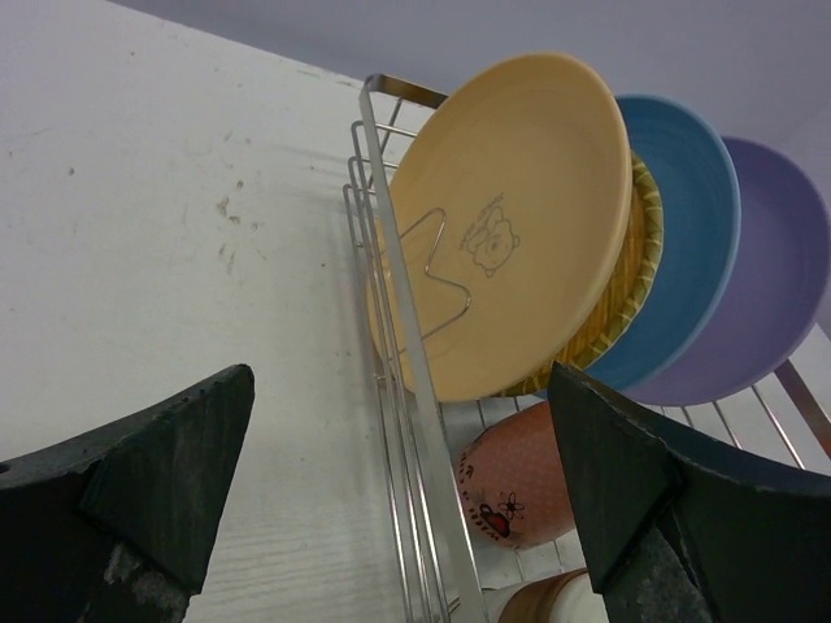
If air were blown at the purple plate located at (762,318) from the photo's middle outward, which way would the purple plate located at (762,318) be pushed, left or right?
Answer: right
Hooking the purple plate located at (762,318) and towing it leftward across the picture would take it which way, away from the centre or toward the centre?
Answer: toward the centre
